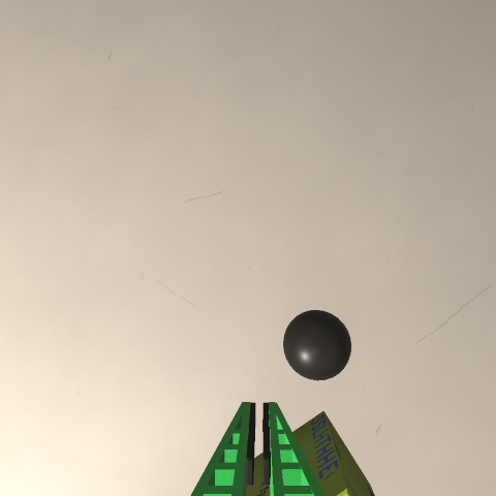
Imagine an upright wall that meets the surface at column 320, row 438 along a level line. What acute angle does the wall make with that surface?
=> About 0°.
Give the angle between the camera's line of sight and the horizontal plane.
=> About 77°.
